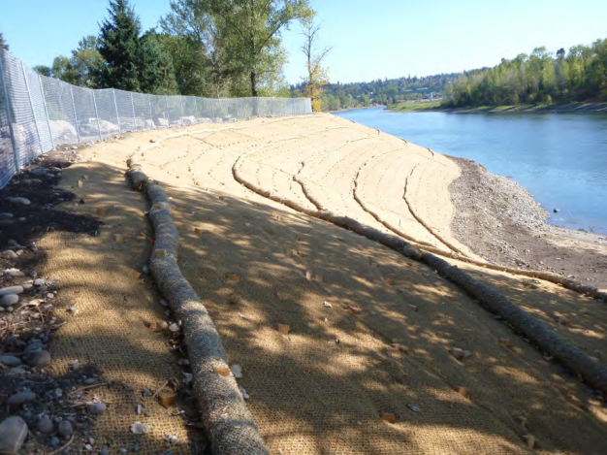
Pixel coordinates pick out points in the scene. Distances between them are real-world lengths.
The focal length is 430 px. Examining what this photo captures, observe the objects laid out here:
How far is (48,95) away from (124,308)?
35.8ft

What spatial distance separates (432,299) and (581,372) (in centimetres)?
182

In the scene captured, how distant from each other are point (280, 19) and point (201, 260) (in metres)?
39.3

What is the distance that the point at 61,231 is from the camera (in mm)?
4805

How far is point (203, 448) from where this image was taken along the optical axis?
255 centimetres

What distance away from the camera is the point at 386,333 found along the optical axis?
4605 millimetres

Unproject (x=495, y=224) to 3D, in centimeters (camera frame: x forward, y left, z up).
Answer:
(2025, -901, 14)

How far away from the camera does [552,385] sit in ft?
14.6

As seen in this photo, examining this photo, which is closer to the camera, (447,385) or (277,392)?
(277,392)

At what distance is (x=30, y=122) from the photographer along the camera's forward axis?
945cm

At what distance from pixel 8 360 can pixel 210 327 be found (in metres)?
1.35

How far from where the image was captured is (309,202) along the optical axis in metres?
14.6

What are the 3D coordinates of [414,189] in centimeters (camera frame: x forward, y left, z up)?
(2430, -626, 213)

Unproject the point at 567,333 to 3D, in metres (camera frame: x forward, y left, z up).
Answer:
(5.76, -3.53, -1.41)

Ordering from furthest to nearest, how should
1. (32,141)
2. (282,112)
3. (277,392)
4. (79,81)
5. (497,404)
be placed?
1. (79,81)
2. (282,112)
3. (32,141)
4. (497,404)
5. (277,392)

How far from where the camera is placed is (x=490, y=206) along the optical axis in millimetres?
23344

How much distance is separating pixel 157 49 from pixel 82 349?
3450 cm

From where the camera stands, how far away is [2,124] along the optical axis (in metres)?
7.37

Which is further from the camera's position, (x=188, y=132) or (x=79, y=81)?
(x=79, y=81)

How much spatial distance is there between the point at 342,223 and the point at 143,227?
16.7 feet

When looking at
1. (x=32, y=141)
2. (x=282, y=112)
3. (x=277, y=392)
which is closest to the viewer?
(x=277, y=392)

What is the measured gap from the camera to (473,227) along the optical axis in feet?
63.0

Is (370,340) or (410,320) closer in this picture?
(370,340)
